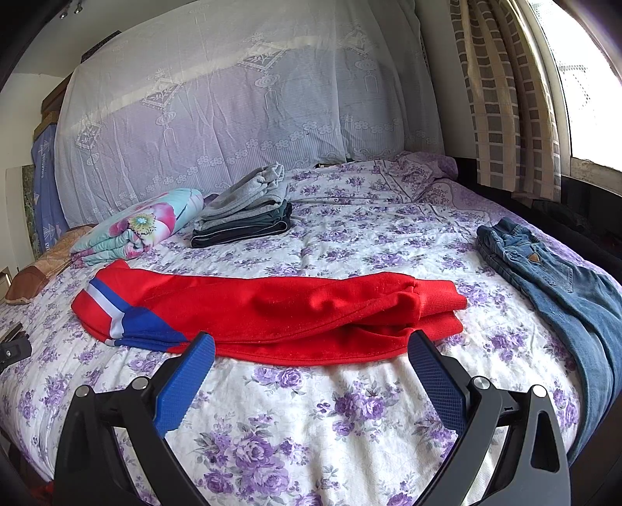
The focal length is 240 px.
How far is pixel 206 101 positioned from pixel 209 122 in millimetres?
100

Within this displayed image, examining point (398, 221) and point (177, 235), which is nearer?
point (398, 221)

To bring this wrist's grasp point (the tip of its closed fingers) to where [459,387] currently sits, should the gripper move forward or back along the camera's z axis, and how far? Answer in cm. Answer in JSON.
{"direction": "back", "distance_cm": 6.7}

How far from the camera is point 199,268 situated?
43.7cm

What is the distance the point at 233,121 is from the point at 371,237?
71.6 centimetres

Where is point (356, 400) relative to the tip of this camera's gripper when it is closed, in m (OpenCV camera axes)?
(0.033, 0.068, 0.032)

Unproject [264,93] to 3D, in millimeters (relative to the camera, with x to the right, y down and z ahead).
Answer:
(-180, -648, 724)

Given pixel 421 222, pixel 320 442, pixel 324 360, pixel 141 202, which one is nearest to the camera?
pixel 320 442

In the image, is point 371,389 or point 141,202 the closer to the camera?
point 371,389

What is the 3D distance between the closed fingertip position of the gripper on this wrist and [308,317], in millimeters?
104

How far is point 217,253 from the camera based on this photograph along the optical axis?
19.65 inches

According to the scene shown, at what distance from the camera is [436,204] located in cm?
68.7

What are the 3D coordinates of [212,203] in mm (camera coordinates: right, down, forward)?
(-285, -175, 627)

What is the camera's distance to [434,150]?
806 millimetres

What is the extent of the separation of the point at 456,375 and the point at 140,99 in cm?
125.0

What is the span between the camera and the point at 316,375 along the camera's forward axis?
0.193 meters

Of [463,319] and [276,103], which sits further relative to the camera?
[276,103]

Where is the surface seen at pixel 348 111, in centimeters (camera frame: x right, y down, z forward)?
(13.2, -56.3, 74.2)

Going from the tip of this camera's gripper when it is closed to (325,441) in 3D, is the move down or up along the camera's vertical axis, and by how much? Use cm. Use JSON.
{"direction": "down", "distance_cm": 8.5}

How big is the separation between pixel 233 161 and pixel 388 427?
37.41 inches

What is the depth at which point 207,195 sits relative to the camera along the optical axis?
89.7 centimetres

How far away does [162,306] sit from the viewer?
27.9cm

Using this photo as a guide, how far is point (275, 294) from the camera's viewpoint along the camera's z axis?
0.912 feet

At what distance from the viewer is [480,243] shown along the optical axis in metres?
0.363

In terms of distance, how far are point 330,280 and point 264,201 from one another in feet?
1.153

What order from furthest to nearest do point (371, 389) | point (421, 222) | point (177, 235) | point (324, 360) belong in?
1. point (177, 235)
2. point (421, 222)
3. point (324, 360)
4. point (371, 389)
